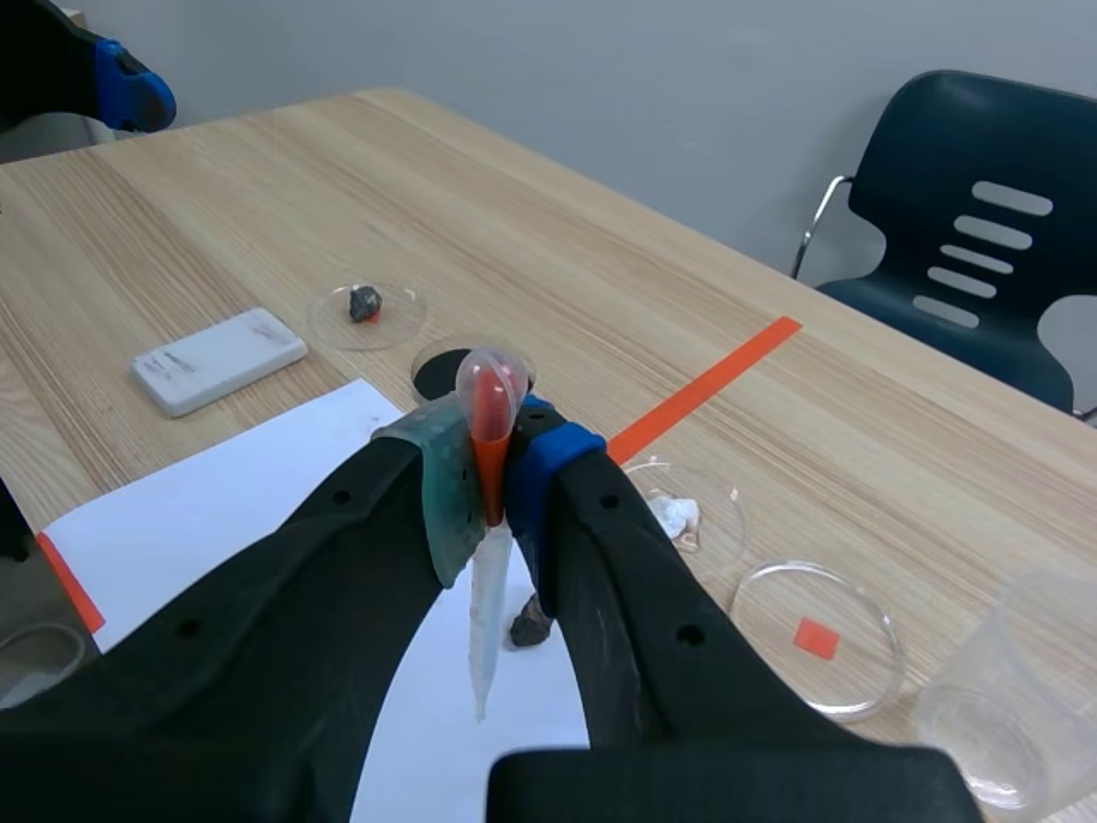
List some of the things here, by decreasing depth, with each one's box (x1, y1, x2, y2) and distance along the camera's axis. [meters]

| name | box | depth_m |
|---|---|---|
| dark green plastic chair | [794, 70, 1097, 412] | 1.019 |
| clear petri dish | [310, 281, 427, 351] | 0.551 |
| dark rock | [350, 285, 382, 322] | 0.529 |
| clear petri dish | [410, 333, 537, 403] | 0.496 |
| clear petri dish | [624, 456, 747, 573] | 0.412 |
| white crumpled piece | [646, 494, 699, 540] | 0.403 |
| clear petri dish | [730, 561, 905, 722] | 0.373 |
| white paper sheet | [46, 381, 588, 823] | 0.368 |
| dark rock | [509, 593, 554, 648] | 0.341 |
| clear plastic cup | [915, 574, 1097, 823] | 0.272 |

